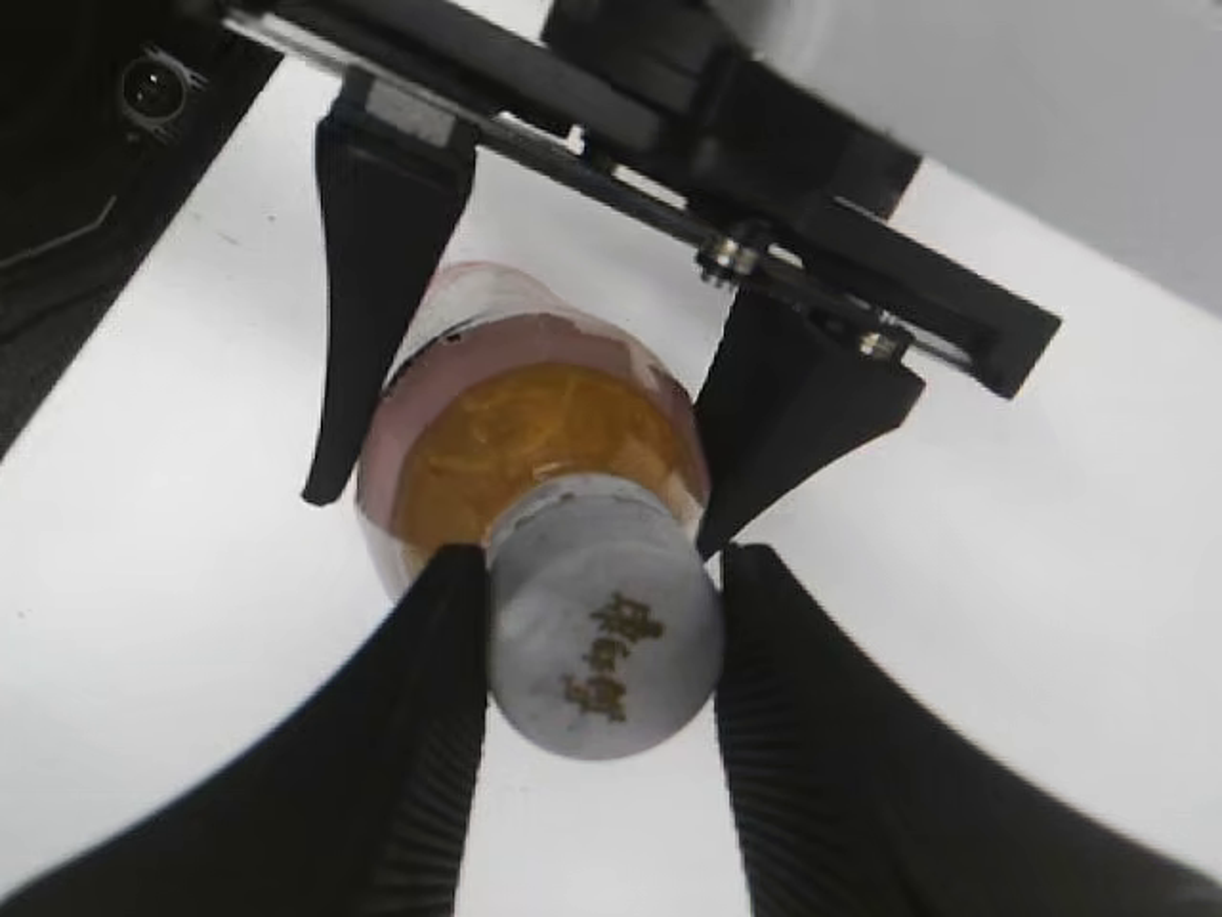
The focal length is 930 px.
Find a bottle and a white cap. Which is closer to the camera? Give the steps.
Bottle: pixel (531, 438), depth ~ 14.4 cm
White cap: pixel (608, 635), depth ~ 10.9 cm
Compare the depths: 10.9 < 14.4
Closer: white cap
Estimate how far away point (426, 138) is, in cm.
15.1
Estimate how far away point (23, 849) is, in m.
0.320
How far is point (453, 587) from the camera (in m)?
0.104
